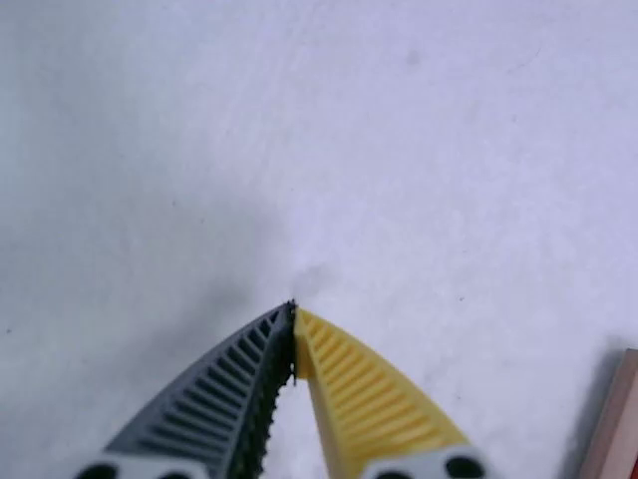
1. What's the camera's distance to point (x=517, y=264)? Use cm.
15.6 cm
2. In this picture, how far from the camera is point (x=196, y=321)? Use cm.
14.6 cm
3. From this vantage point, how far off is point (x=569, y=262)? Use cm.
15.8 cm
4. Tell me how far it is between point (x=194, y=175) and point (x=196, y=321). Use cm.
4.8 cm
